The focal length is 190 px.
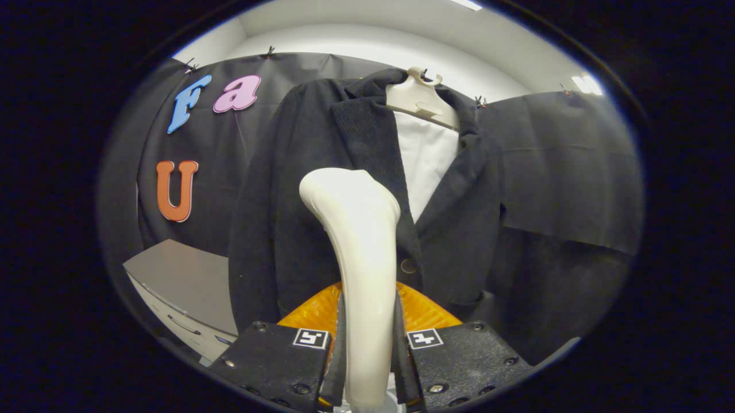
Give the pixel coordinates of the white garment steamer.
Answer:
(359, 241)

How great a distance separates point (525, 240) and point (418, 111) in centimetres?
77.1

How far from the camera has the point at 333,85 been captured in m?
0.190

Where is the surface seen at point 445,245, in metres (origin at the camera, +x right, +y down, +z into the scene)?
(0.094, 0.054, 0.224)

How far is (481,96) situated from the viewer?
0.776m

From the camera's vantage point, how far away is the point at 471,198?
9.29 inches

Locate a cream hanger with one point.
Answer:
[422,94]

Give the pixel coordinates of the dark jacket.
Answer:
[288, 201]

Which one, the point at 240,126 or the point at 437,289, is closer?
the point at 437,289

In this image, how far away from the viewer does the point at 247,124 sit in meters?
0.512

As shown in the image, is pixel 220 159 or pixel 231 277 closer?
pixel 231 277

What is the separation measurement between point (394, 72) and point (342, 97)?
0.132 m

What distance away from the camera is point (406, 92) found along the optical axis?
22.8 cm

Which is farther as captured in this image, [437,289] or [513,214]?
[513,214]

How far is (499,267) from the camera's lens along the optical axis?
703 millimetres

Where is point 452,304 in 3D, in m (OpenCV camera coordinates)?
(0.120, 0.166, 0.225)

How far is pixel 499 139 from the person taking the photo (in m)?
0.689

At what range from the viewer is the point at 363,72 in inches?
23.26

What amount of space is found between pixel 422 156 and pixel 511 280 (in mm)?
825

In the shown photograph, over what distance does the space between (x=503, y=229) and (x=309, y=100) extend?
36.93 inches
